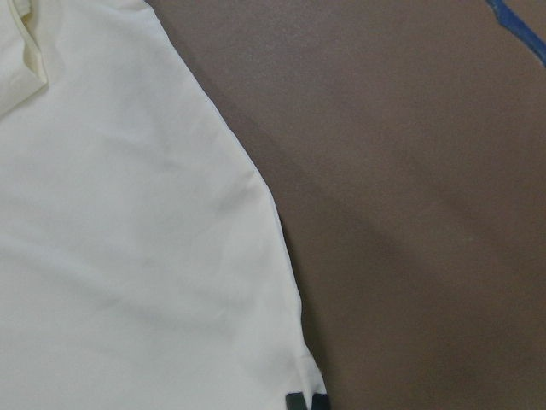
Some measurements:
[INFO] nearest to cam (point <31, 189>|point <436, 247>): Point <436, 247>
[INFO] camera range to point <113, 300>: 237 mm
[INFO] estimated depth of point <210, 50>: 253 mm
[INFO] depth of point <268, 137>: 234 mm
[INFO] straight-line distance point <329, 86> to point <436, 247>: 108 mm
